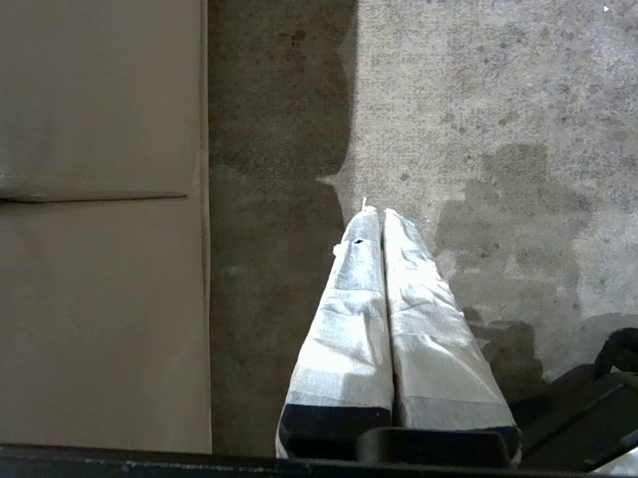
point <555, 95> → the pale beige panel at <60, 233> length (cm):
51.9
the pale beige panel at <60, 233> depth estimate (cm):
19.9
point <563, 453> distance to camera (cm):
31.6
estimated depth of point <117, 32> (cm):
22.0
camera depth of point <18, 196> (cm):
17.9
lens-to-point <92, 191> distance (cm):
22.3
